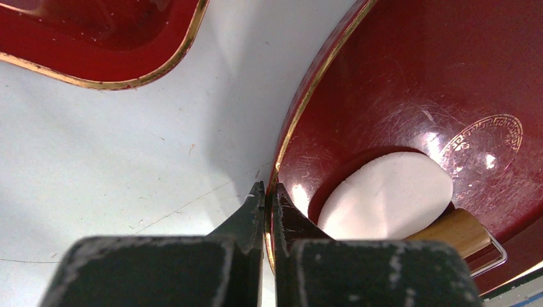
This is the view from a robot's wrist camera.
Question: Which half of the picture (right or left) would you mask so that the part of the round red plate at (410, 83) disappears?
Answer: Right

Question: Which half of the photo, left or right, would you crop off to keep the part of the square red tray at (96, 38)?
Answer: Right

